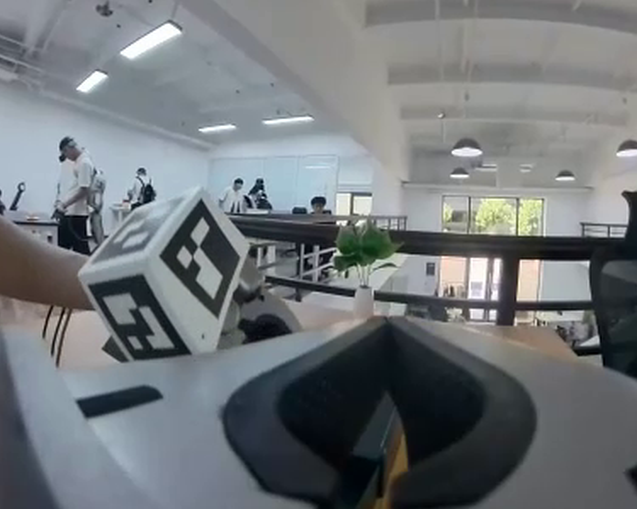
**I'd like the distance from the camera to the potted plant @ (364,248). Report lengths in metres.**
0.56 m

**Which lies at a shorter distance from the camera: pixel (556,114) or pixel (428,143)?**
Pixel (556,114)

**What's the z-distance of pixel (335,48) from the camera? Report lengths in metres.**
2.20 m

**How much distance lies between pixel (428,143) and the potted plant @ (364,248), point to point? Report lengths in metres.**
5.65 m

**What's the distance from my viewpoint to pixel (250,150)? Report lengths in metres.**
5.51 m

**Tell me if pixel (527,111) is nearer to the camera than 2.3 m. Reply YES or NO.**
NO

